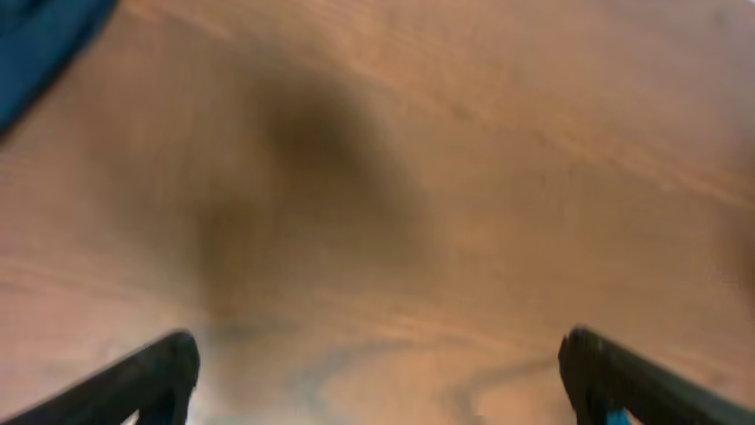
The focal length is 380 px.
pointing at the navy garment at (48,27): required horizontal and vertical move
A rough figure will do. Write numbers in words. one hundred eighty-eight millimetres left and seventy-two millimetres up
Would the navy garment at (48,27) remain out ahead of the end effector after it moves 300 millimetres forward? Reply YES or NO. NO
